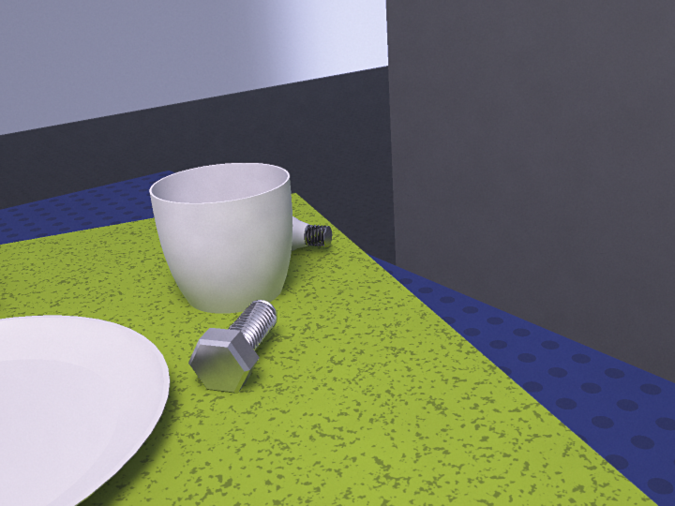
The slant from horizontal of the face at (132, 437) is 30°.
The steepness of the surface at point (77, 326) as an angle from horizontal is 38°.
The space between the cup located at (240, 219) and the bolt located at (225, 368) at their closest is 2.7 centimetres.
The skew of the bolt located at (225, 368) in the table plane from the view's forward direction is 19°.
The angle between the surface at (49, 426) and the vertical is 90°.
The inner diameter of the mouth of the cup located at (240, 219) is 8.9 centimetres.
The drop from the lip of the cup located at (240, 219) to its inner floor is 7.7 centimetres.
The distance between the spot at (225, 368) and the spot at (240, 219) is 10.1 centimetres.
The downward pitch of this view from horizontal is 22°.
